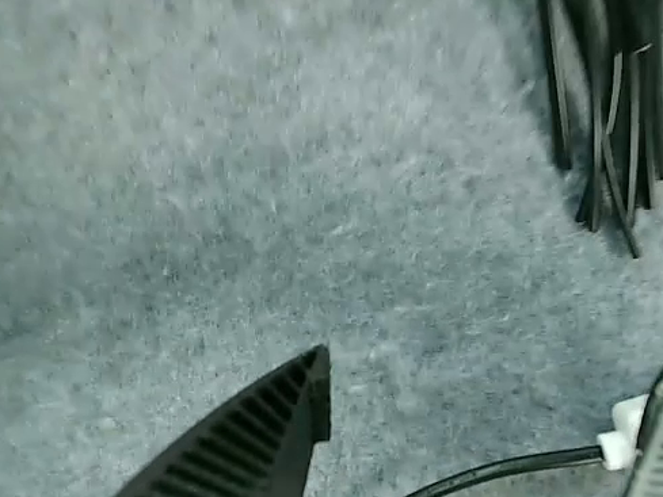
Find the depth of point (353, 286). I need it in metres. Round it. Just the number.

0.22

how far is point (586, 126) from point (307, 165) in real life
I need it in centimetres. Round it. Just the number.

10

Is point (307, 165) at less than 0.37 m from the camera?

yes

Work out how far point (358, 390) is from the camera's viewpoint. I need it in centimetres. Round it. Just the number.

22

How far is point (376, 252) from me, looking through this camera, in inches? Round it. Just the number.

9

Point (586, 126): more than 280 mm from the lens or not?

no

